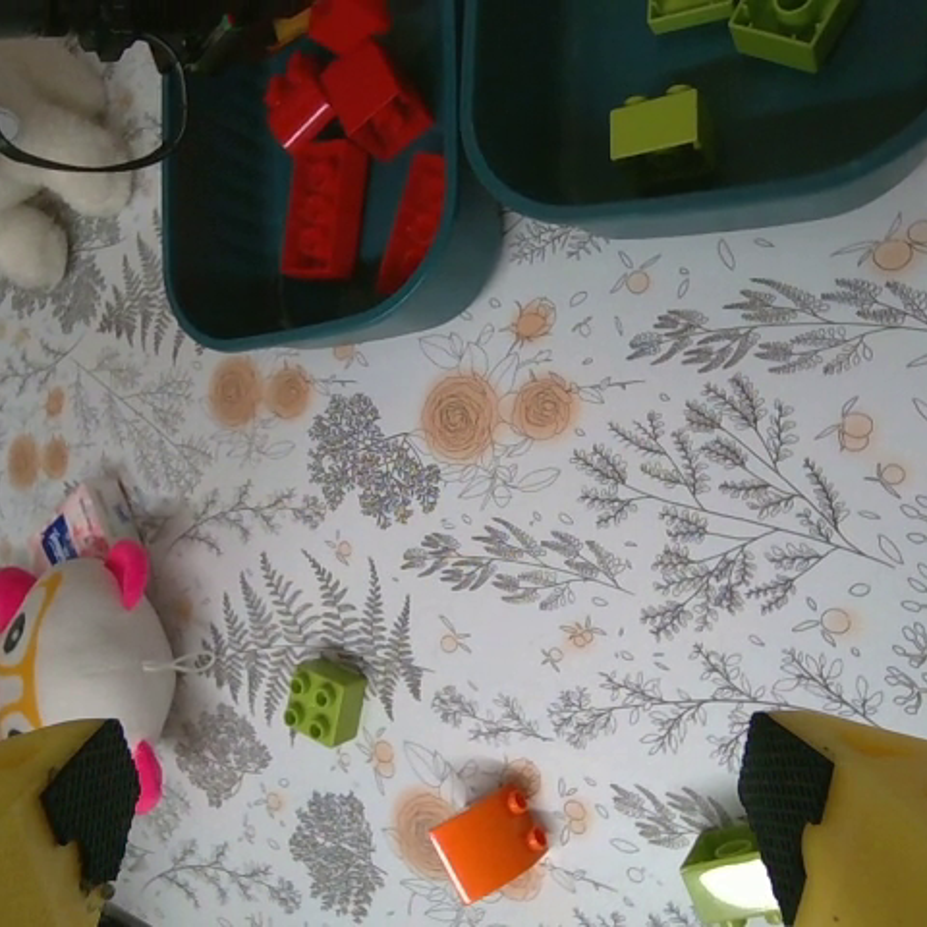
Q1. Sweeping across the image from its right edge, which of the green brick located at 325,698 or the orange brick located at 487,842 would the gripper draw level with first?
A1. the orange brick

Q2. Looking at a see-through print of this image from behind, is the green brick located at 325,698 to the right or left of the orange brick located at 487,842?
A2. right

